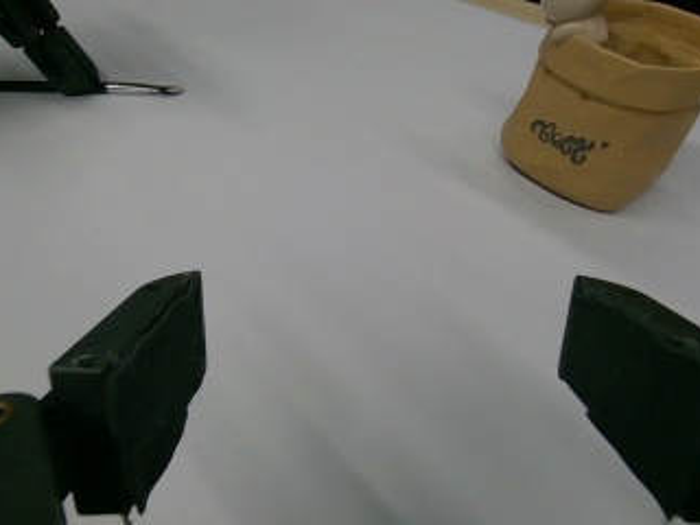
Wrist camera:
| pixel (53, 158) behind pixel (112, 486) (depth) | 9 inches. |
| closest to lens, pixel (578, 348) or pixel (692, 412) | Pixel (692, 412). |
| deeper of pixel (486, 60) and pixel (576, 171) | Pixel (486, 60). |
| depth at pixel (261, 327) | 8 inches. |
